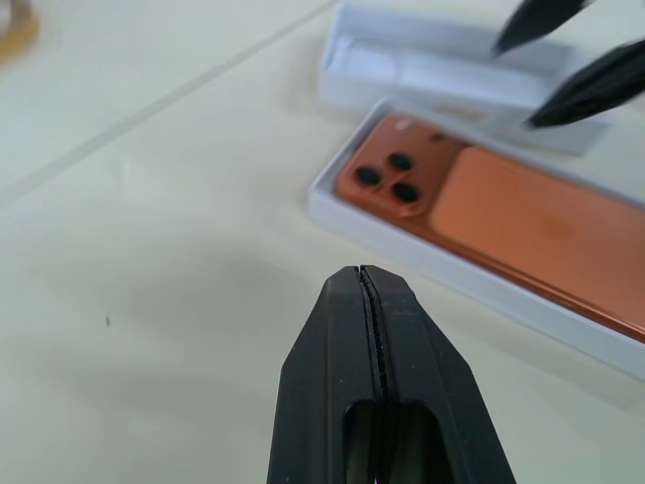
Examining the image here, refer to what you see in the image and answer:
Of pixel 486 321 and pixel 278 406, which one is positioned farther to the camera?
pixel 486 321

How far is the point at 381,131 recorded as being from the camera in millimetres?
217

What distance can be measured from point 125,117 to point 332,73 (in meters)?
0.133

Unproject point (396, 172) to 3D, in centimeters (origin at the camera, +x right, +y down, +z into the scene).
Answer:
(3.7, -3.6, 20.1)

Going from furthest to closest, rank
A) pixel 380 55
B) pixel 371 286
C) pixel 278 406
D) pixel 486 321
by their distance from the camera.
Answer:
1. pixel 380 55
2. pixel 486 321
3. pixel 371 286
4. pixel 278 406

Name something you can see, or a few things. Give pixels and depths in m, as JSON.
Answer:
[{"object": "shallow white box", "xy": [423, 257], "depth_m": 0.184}]

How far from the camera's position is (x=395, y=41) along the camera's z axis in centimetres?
30.1

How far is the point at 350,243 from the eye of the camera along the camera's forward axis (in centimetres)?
19.6

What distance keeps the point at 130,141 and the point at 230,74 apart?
0.086 m

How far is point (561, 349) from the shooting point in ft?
0.554

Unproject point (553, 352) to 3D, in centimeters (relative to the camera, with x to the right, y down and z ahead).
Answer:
(9.8, 4.6, 16.8)

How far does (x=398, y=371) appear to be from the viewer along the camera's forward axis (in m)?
0.061

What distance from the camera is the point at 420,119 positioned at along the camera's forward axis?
0.230 m

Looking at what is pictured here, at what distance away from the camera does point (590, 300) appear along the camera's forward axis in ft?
0.547

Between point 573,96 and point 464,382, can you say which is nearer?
point 464,382

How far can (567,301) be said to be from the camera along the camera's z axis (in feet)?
0.545

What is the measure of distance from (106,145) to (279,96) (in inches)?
4.26

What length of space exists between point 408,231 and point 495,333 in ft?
0.189
